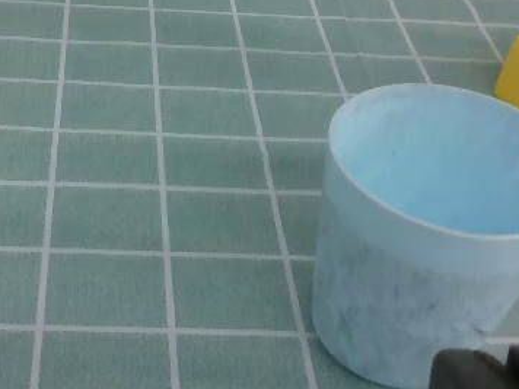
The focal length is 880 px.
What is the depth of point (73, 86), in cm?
43.8
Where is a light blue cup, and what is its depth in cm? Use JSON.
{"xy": [443, 230], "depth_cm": 25.2}
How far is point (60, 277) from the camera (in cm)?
33.7
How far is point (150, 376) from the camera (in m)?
0.304
